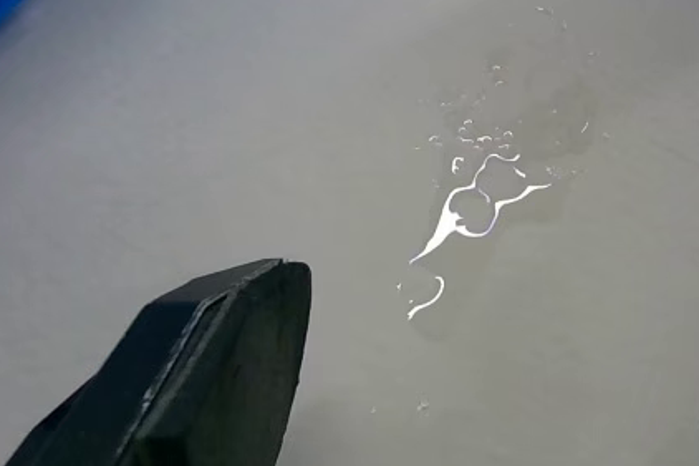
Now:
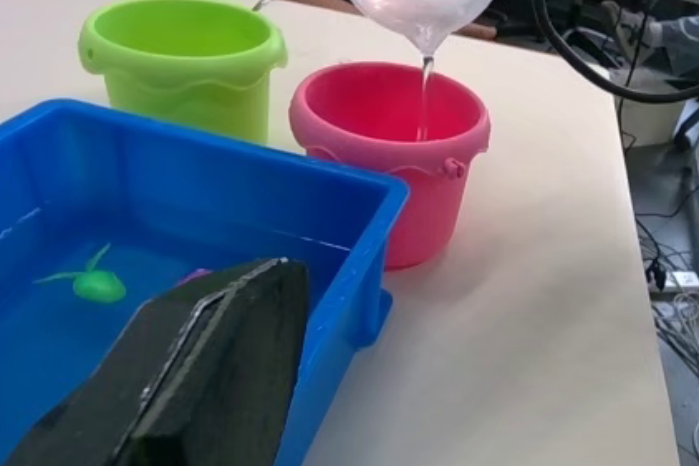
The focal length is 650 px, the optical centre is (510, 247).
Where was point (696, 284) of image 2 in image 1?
out of view
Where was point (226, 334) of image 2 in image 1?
on the gripper
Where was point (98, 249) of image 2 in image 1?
out of view
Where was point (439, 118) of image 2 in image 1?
out of view
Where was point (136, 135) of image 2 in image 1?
out of view
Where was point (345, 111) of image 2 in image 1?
out of view
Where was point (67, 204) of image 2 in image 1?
out of view
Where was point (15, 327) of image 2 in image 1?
out of view
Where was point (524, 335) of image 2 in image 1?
out of view
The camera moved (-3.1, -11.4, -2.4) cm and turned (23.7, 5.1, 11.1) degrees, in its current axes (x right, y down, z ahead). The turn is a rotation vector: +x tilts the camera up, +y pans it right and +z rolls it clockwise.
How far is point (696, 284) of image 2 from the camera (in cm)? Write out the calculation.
In image 1: out of view, so can't triangulate
Depth ≈ 144.4 cm
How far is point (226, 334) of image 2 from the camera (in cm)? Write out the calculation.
In image 1: it moves with the camera, so can't triangulate
Depth ≈ 6.5 cm
